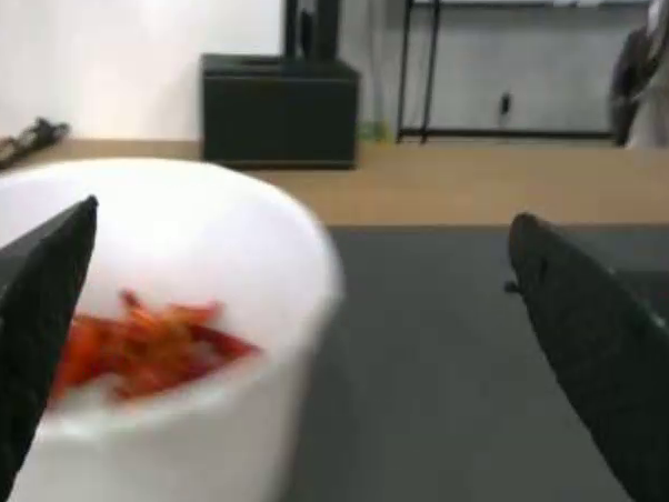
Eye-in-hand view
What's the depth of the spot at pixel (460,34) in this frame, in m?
3.093 meters
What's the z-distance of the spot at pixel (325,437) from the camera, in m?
0.324 meters
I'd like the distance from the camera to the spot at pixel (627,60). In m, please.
2.335 meters
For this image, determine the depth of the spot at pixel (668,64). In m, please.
2.064 meters
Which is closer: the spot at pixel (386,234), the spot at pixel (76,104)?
the spot at pixel (386,234)
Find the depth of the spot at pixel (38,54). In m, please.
0.700 meters
